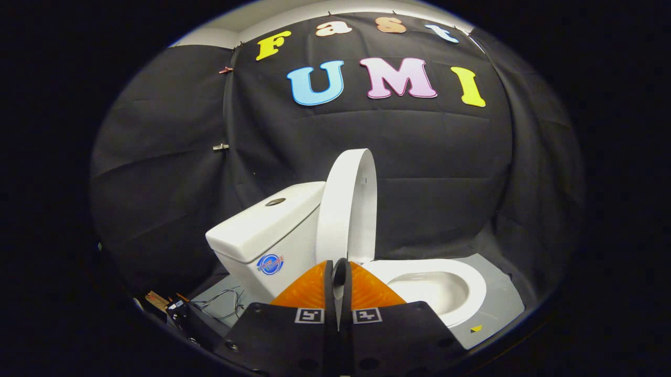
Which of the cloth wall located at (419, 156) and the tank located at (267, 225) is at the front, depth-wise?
the tank

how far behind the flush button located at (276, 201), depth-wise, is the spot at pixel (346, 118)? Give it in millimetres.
353 millimeters

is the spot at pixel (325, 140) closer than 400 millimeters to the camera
no

